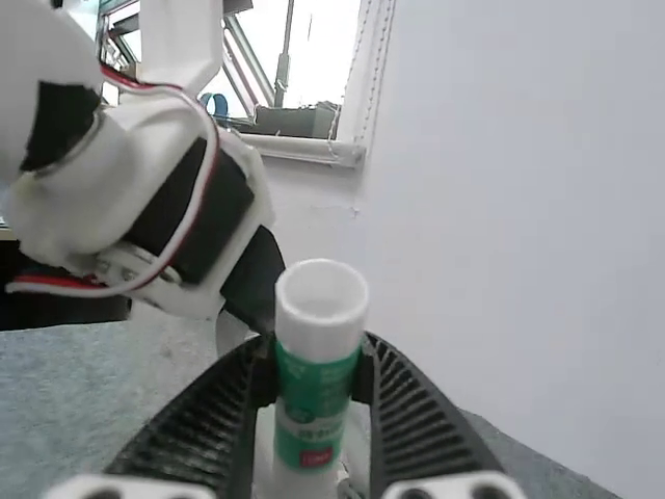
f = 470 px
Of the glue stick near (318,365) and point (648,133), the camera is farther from point (648,133).
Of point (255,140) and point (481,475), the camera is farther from point (255,140).
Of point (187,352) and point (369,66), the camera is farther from point (369,66).
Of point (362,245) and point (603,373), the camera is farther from point (362,245).
